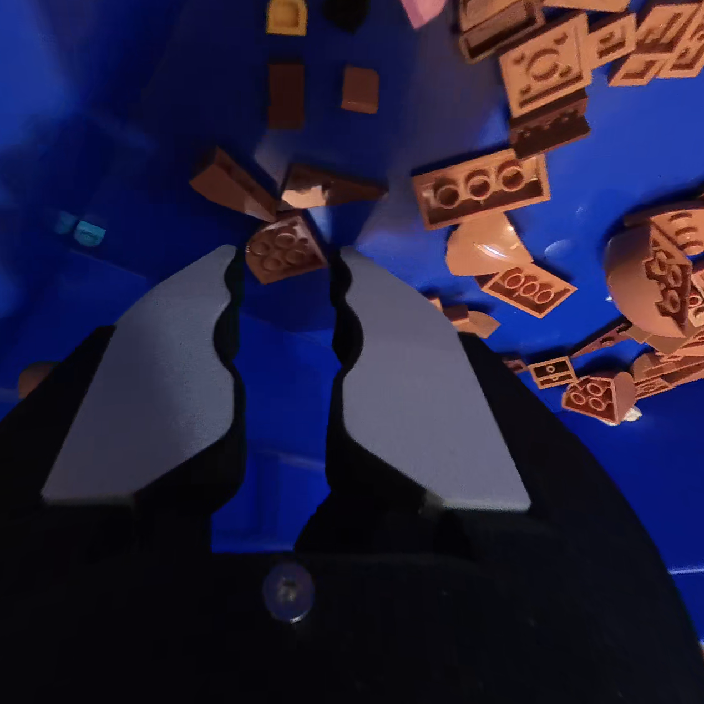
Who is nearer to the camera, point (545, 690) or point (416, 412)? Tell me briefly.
Going with point (545, 690).
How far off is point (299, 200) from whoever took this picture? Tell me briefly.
Maybe 118 millimetres.
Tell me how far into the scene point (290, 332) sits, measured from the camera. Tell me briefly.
About 184 millimetres from the camera.
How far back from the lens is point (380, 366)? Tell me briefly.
Maybe 88 millimetres.
